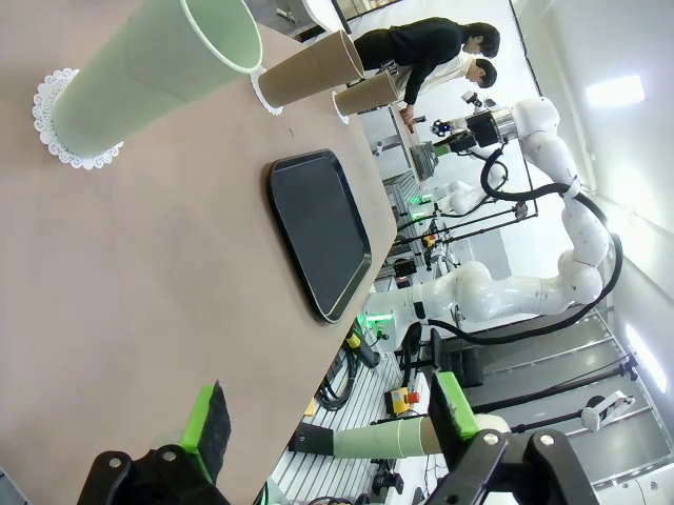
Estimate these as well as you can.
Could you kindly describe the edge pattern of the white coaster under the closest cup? Lacy and scalloped, like a doily
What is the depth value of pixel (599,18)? 231.7 cm
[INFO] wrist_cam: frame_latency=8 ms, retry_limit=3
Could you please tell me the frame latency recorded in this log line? The recorded frame latency is 8 ms.
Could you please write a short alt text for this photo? A sideways view from a robot gripper shows cups and a dark tray on a table, with a white robot arm and two people in the background.
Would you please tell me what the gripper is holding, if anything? Nothing; it's empty
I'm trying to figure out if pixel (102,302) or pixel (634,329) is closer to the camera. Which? pixel (102,302)
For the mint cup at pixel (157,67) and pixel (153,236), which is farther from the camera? pixel (153,236)
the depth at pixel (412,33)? 183.5 cm
